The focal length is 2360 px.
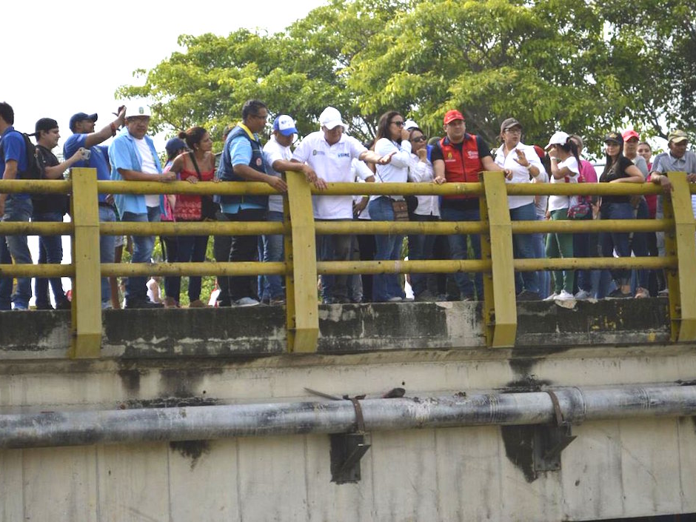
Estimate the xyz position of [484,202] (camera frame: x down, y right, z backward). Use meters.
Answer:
(-0.43, 1.01, -17.48)

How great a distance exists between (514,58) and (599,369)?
26437 millimetres

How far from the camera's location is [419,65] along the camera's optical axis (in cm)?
4470

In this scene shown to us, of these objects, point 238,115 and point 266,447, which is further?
point 238,115

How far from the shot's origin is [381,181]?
1950 centimetres

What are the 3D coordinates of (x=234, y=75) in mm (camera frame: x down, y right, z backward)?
(-4123, -2531, -52578)

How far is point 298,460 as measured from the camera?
649 inches

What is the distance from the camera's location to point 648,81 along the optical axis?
45.8 m

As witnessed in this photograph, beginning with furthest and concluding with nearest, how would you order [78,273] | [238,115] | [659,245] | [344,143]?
[238,115], [659,245], [344,143], [78,273]

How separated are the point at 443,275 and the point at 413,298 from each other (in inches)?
17.0

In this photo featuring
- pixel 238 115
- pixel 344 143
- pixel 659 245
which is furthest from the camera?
pixel 238 115

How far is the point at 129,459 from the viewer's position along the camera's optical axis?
15.7 metres

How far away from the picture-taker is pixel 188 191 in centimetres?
1642

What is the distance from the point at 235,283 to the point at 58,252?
1414mm

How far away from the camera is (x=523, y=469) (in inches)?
692

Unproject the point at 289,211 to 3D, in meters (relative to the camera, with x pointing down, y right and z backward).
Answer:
(-0.35, -0.41, -16.55)

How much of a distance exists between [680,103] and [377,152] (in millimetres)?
27405

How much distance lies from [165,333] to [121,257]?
6.52 metres

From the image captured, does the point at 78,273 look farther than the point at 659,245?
No

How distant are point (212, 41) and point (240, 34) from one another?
2.30 feet

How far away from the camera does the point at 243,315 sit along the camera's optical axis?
16.1m

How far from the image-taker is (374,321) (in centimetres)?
1664

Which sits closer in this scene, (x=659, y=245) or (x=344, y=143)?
(x=344, y=143)
